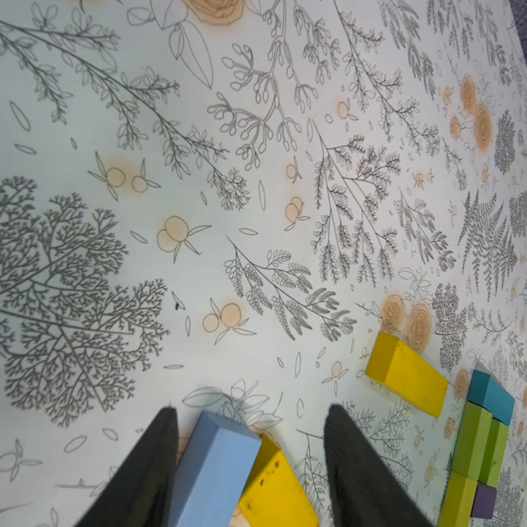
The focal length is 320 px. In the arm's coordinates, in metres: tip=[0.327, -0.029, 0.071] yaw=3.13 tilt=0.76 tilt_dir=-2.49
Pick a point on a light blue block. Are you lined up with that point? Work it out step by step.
Light blue block: pixel (214, 471)
Where the gripper would land if lowered straight down: (171, 362)
Error right in the picture ≈ 0.014 m
Error up in the picture ≈ -0.044 m
Picture right, in the arm's axes = (cos(yaw), sin(yaw)) = (cos(3.13), sin(3.13)) = (-1.000, 0.012)
Picture up, in the arm's axes = (-sin(yaw), cos(yaw)) = (-0.012, -1.000)
Move = error right × picture right + error up × picture up = 0.014 × (-1.000, 0.012) + (-0.044) × (-0.012, -1.000) = (-0.013, 0.044) m
New position = tip + move = (0.327, -0.029) + (-0.013, 0.044) = (0.314, 0.015) m
Length of the move = √((-0.013)² + 0.044²) = 0.046 m
Lined up (within 0.02 m)? 0.046 ≥ 0.02, so no
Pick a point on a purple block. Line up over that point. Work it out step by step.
Purple block: pixel (483, 499)
Where the gripper would land if lowered straight down: (171, 362)
Error right in the picture ≈ 0.315 m
Error up in the picture ≈ -0.196 m
Picture right, in the arm's axes = (cos(yaw), sin(yaw)) = (cos(3.13), sin(3.13)) = (-1.000, 0.012)
Picture up, in the arm's axes = (-sin(yaw), cos(yaw)) = (-0.012, -1.000)
Move = error right × picture right + error up × picture up = 0.315 × (-1.000, 0.012) + (-0.196) × (-0.012, -1.000) = (-0.313, 0.200) m
New position = tip + move = (0.327, -0.029) + (-0.313, 0.200) = (0.014, 0.171) m
Length of the move = √((-0.313)² + 0.200²) = 0.371 m
Lined up before moving (within 0.02 m)? 0.371 ≥ 0.02, so no
